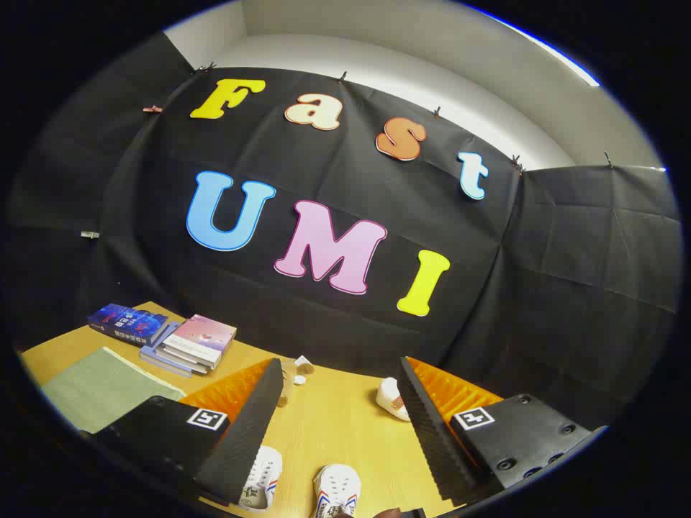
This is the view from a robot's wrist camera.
Query: Where in the image do you see a black cloth wall, and how far from the camera (in metres)? It may not be in the frame, in which case answer "n/a".
Result: [339, 316], 0.900 m
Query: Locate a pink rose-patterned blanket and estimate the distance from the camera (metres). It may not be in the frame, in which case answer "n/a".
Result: n/a
